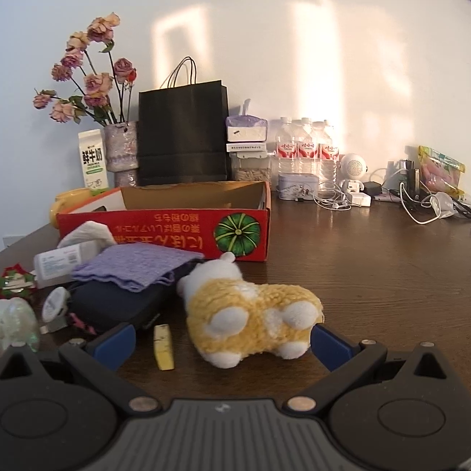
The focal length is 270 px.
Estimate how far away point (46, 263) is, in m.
0.268
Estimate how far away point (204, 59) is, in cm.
65.7
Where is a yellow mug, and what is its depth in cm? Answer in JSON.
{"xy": [64, 200], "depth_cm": 52.3}
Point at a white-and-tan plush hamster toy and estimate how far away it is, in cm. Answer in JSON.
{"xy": [236, 319], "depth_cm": 17.1}
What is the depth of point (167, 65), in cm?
67.7
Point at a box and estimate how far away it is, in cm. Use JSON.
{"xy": [209, 218], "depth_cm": 33.5}
